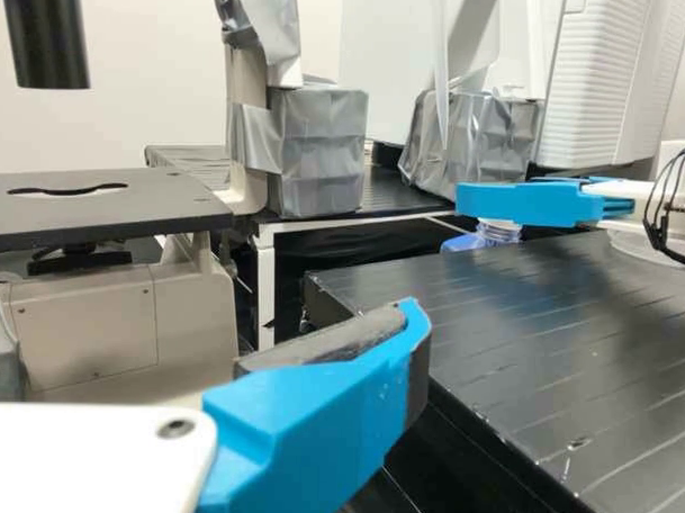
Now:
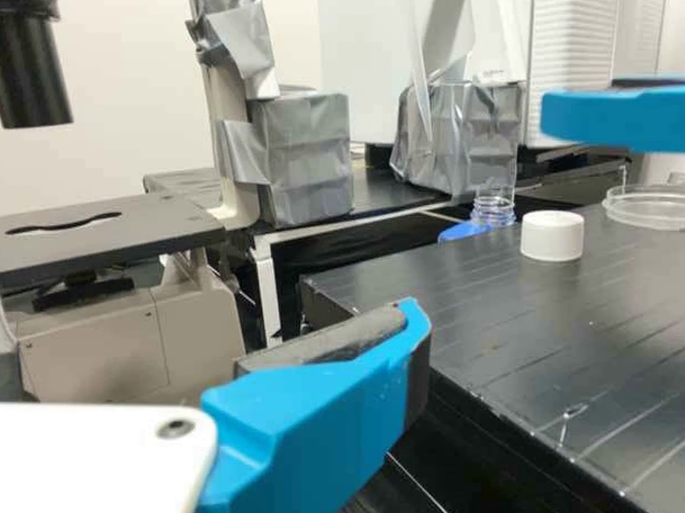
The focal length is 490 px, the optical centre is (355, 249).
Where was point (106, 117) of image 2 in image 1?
[113, 82]
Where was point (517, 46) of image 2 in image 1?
[540, 64]
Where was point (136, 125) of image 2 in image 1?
[143, 94]
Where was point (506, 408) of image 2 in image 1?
[511, 435]
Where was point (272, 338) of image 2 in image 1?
[265, 327]
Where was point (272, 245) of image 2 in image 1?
[276, 235]
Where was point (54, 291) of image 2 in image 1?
[51, 257]
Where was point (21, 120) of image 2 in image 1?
[37, 81]
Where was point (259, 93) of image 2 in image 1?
[282, 81]
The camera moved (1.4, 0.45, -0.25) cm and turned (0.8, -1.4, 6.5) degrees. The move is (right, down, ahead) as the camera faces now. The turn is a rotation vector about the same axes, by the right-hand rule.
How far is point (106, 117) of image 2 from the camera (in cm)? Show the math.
Same point in image 1: (113, 82)
Lens distortion: small
With the camera's turn undone = (113, 82) rotated by (-0.8, 1.4, -6.5) degrees = (112, 119)
Disparity in x = 112 − 106 = 6 px, too small to triangulate
Depth by eye ≈ 99.7 cm
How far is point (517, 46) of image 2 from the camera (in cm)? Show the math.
Same point in image 1: (540, 64)
Lens distortion: small
With the camera's turn undone = (540, 64) rotated by (-0.8, 1.4, -6.5) degrees = (531, 50)
Disparity in x = 531 − 517 = 14 px
Pixels from centre = 531 − 355 = 176 px
Depth = (focal length × move right − pixels from centre × move ahead) ÷ disparity = (490 × 1.4 − 176 × (-0.25)) ÷ 14 = (686 − (-44)) ÷ 14 = 730 ÷ 14 = 52.1 cm
